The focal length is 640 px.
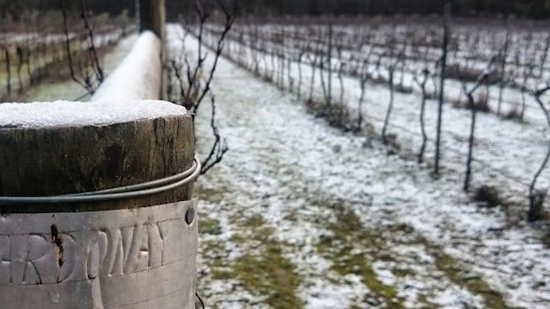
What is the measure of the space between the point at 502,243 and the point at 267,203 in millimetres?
2383

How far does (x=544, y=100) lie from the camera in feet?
49.0

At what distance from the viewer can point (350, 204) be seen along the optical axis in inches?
277

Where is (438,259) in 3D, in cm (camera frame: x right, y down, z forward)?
(138, 90, 559)

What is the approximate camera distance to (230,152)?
9.28 m

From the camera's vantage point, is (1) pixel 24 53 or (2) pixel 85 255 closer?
(2) pixel 85 255

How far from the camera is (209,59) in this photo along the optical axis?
24911 mm

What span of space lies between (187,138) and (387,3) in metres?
68.7

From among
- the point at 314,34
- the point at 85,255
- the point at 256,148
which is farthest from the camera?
the point at 314,34

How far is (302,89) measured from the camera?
1605cm

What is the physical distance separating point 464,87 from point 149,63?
7.27 meters

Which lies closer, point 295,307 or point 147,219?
point 147,219

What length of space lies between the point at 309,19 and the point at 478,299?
45395 millimetres

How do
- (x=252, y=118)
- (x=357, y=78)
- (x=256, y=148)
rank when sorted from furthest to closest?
1. (x=357, y=78)
2. (x=252, y=118)
3. (x=256, y=148)

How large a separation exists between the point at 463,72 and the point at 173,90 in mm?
11175

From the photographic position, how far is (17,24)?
30.8 m

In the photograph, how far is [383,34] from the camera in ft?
122

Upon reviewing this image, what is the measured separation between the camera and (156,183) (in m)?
0.81

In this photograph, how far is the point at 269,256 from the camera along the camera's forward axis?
218 inches

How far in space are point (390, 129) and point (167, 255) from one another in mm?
10552

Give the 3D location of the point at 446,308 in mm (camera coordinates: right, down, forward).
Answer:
(1219, 1100, 4674)

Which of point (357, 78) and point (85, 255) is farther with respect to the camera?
point (357, 78)

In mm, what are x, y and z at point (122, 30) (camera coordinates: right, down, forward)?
(-8931, -7242, 37266)
